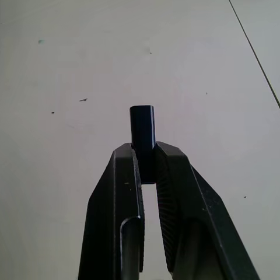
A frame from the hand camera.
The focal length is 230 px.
Q: Depth to the cap @ <142, 132>, please. A rough figure will do. Spell it out.
A: Ten centimetres.
Q: The cap @ <142, 132>: how long? A rough figure will do. Spell it out.
A: Three centimetres.
